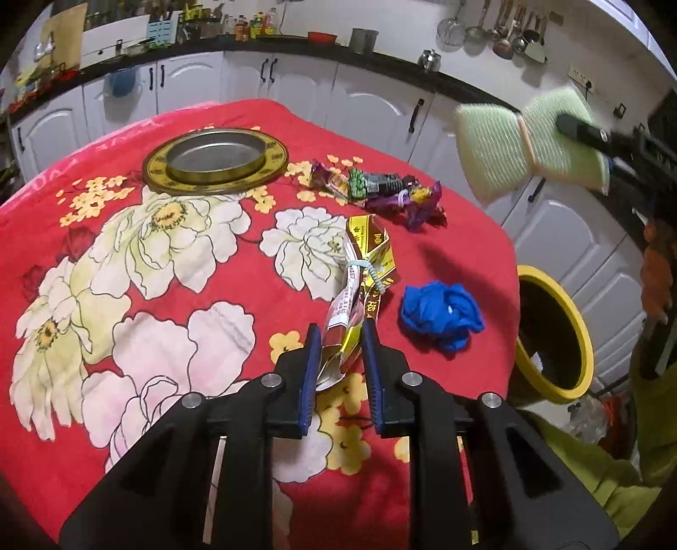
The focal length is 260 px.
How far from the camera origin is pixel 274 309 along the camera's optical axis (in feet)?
0.580

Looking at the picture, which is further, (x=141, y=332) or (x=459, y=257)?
(x=459, y=257)

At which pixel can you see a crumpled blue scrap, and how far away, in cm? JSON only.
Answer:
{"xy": [440, 313], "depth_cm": 17.1}

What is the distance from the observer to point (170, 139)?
0.290m

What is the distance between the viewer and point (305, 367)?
86 millimetres

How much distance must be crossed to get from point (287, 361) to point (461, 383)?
148 millimetres

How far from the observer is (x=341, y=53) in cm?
70.9

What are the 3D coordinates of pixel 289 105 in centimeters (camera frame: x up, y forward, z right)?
(73.3, 98.7, -22.0)

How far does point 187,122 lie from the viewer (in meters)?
0.362

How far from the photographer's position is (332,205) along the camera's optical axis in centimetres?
27.8

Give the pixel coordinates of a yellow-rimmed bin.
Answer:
[586, 351]

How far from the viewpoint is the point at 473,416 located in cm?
6.2

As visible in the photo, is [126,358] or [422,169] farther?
[422,169]

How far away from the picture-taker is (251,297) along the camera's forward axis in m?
0.178

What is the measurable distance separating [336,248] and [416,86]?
2.446 ft

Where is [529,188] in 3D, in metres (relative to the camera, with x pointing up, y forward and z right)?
(0.246, 0.604, 0.576)

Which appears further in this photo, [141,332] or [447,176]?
[447,176]

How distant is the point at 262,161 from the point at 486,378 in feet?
1.102

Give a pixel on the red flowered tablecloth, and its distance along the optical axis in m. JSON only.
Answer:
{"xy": [127, 254], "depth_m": 0.160}

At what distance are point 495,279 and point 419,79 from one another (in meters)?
0.706
